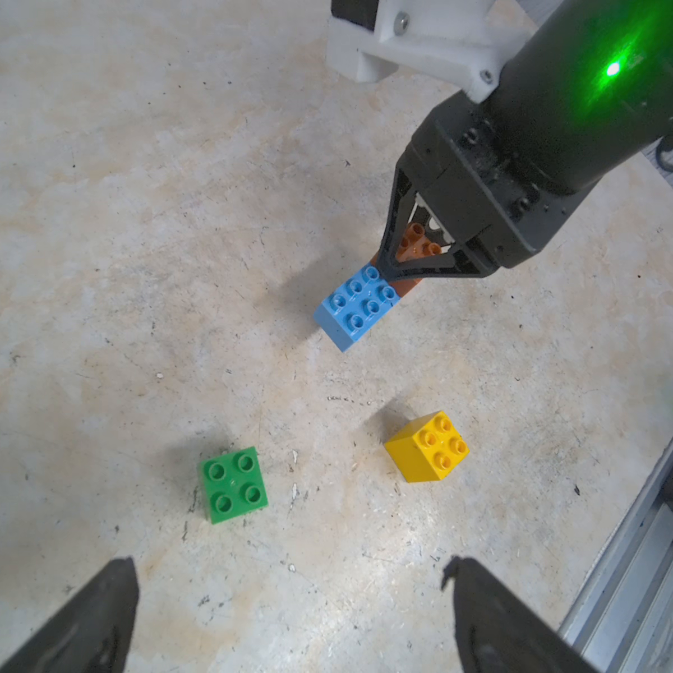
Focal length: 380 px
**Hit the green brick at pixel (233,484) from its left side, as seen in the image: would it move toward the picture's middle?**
Yes.

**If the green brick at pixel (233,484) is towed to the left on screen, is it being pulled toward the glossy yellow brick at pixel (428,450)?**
No.

